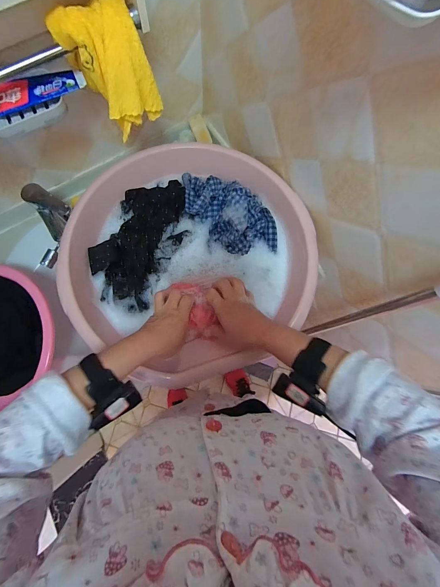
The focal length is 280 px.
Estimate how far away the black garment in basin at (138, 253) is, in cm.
58.1
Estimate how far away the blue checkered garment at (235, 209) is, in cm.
57.7
